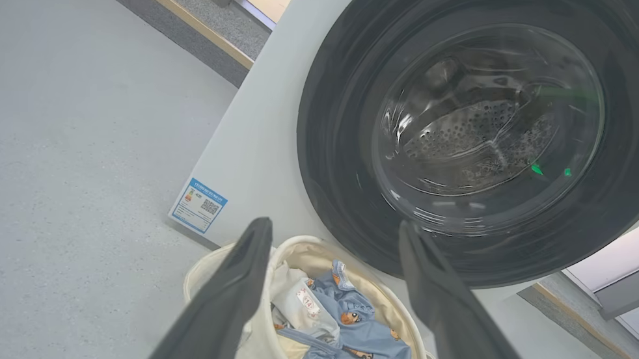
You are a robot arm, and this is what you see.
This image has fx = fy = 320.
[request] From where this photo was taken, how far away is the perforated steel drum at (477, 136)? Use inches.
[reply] 18.1 inches.
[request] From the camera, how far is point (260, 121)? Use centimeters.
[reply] 47.1 centimeters.
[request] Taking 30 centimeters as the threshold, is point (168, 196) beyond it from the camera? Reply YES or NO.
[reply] YES.
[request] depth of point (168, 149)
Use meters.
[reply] 0.767 meters.
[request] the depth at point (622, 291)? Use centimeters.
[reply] 164.7 centimeters.
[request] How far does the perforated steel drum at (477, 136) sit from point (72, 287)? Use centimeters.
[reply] 63.3 centimeters.
